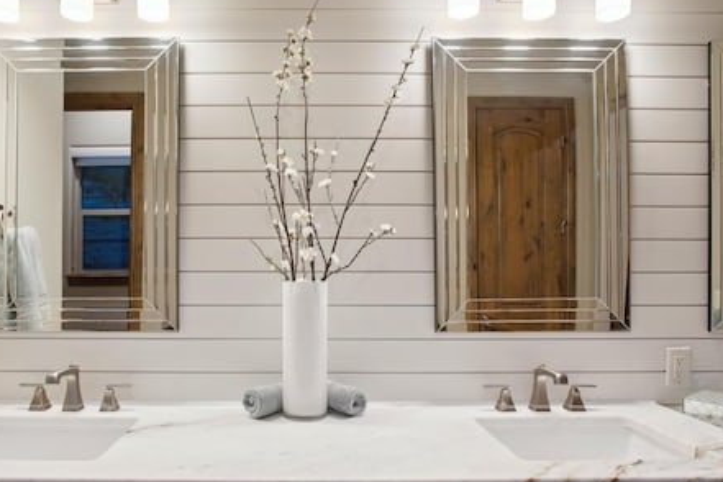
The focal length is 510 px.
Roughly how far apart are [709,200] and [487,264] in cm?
69

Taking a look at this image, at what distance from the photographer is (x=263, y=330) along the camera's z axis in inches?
59.1

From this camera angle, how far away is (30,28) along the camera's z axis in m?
1.49

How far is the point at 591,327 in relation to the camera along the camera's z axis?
5.22 ft

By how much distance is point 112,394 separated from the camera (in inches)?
53.0

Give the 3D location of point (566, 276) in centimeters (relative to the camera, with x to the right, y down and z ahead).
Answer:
(60, 11, 159)

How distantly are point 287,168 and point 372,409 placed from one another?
73cm

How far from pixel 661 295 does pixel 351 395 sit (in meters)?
0.99

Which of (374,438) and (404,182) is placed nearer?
(374,438)

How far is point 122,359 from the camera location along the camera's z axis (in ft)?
4.73

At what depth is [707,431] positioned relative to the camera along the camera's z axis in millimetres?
1329

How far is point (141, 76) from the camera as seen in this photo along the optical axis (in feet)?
4.91

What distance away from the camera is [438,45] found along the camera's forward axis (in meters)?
1.60

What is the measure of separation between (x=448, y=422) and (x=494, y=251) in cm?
52

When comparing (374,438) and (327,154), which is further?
(327,154)

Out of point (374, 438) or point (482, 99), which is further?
point (482, 99)

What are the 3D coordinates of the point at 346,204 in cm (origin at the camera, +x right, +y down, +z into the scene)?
(-5, -11, 154)

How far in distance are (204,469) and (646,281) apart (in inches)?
54.3

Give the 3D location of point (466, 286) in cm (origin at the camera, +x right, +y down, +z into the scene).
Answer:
(31, 14, 155)

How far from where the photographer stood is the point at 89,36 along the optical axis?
1.50 m

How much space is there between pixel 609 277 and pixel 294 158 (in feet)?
3.30
